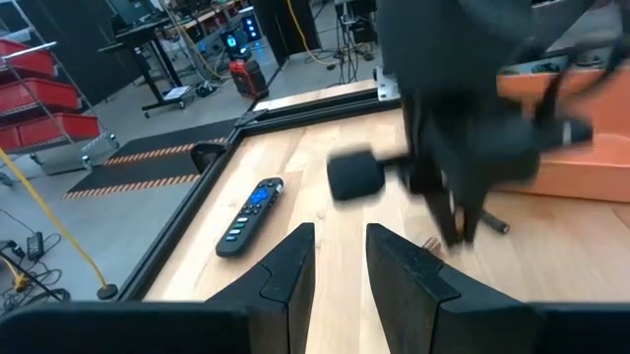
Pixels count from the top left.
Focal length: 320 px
Work out how far pixel (264, 248) is from pixel (145, 65). Answer in feet.
Answer: 13.7 feet
Which is farther from the spot the photo was taken from, pixel (28, 168) or the remote at (250, 213)?
Answer: Pixel (28, 168)
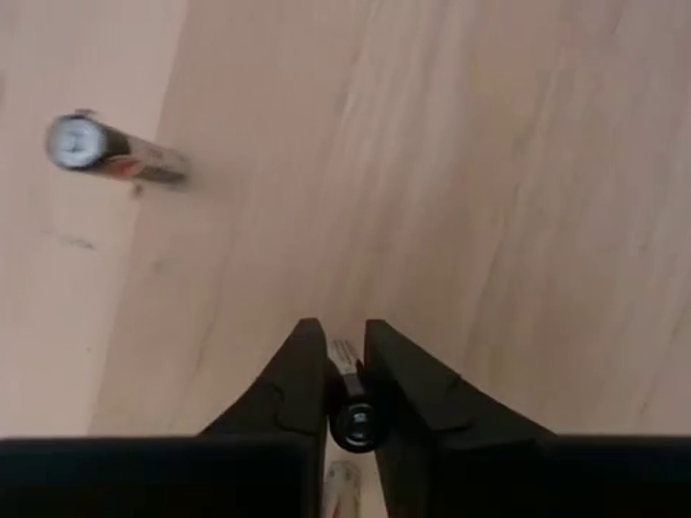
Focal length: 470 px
Work out how far pixel (357, 140) is from pixel (254, 232). Answer in feet.
Answer: 0.1 feet
Which is farther from the spot the photo was taken from, pixel (435, 350) or the small upright battery at (351, 419)?
Answer: Pixel (435, 350)
